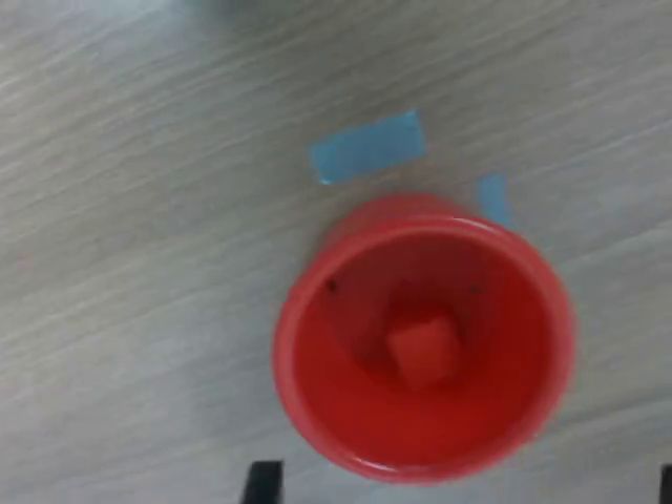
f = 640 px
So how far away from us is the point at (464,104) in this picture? Approximately 24.9 cm.
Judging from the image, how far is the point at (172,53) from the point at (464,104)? Approximately 11.3 cm.
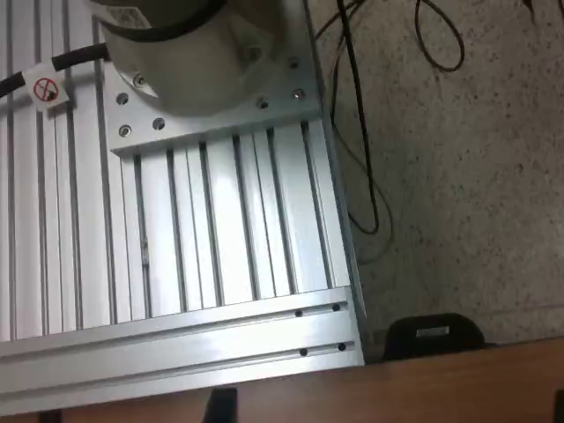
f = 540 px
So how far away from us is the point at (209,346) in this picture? Approximately 42.6 cm.
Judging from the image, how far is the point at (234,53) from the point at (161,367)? Approximately 25.1 cm.
